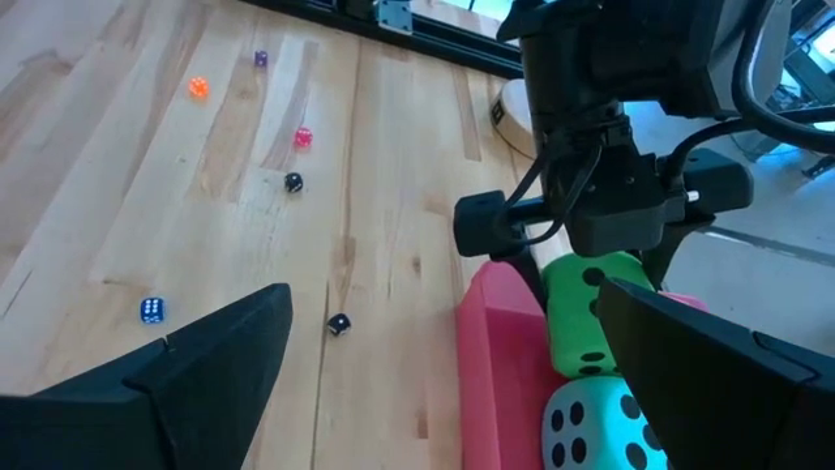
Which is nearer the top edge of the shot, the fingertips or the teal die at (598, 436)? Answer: The fingertips are closer to the top edge than the teal die at (598, 436).
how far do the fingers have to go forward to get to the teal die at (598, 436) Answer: That'd be 12.8 cm.
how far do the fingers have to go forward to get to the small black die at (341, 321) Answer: That'd be 20.0 cm.
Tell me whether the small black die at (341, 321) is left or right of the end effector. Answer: It's left for the small black die at (341, 321).
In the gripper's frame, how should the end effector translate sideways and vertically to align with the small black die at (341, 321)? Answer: You'd move 7.0 cm left and 13.1 cm down.
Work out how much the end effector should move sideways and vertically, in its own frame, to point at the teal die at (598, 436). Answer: It's 11.6 cm right and 17.8 cm down.
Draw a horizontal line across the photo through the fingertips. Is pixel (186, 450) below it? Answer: Yes.
